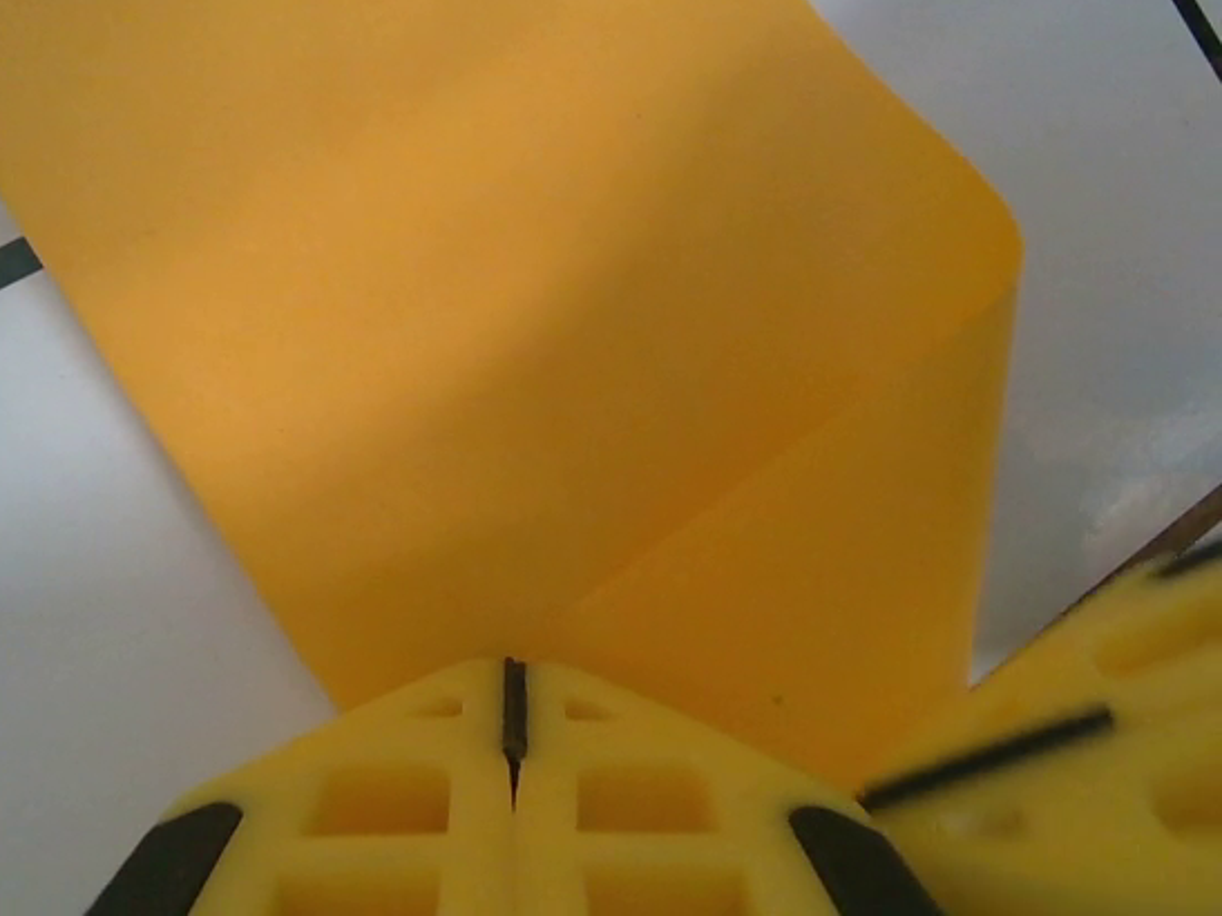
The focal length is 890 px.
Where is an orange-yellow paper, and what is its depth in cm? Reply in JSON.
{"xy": [543, 302], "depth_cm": 10.1}
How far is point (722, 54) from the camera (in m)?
0.109
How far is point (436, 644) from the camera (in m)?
0.095
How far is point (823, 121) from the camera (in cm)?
11.1
